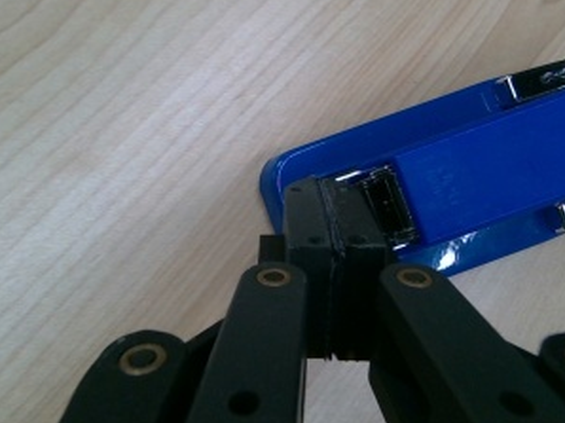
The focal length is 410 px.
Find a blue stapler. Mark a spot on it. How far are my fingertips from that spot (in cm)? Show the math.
Where the fingertips would meet: at (313, 214), depth ≈ 11.2 cm
Blue stapler: at (499, 164), depth ≈ 9.7 cm
Ahead = object depth − fingertip depth = 9.7 − 11.2 = -1.5 cm
Right of the fingertips ≈ 4.3 cm
Down from the fingertips ≈ -1.2 cm
Straight-line distance = √(ahead² + right² + down²) = √((-1.5)² + 4.3² + (-1.2)²) = 4.7 cm
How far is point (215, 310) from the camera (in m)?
0.114
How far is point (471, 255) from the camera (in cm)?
11.8
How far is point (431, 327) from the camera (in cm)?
6.1
